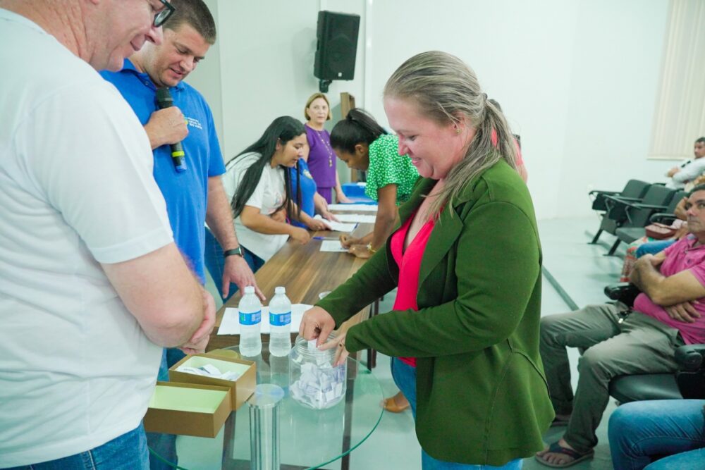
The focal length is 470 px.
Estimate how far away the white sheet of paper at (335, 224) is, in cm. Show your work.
Opposite edges: (313, 217), (356, 227)
True span ≈ 29.3 cm
Span in the image = √((356 - 313)² + (227 - 217)²) = 44 px
Depth = focal length · true span / span in the image = 470 · 29.3 / 44 = 313.0 cm
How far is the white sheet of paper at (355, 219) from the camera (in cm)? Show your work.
Opposite edges: (336, 217), (375, 219)
True span ≈ 28.8 cm
Span in the image = √((375 - 336)² + (219 - 217)²) = 39 px
Depth = focal length · true span / span in the image = 470 · 28.8 / 39 = 347.1 cm
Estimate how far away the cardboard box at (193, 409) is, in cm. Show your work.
Opposite edges: (148, 406), (230, 413)
True span ≈ 17.5 cm
Span in the image = √((230 - 148)² + (413 - 406)²) = 82 px
Depth = focal length · true span / span in the image = 470 · 17.5 / 82 = 100.3 cm
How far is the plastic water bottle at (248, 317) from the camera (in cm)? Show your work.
Opposite edges: (249, 286), (249, 357)
True span ≈ 22.7 cm
Span in the image = 357 - 286 = 71 px
Depth = focal length · true span / span in the image = 470 · 22.7 / 71 = 150.3 cm
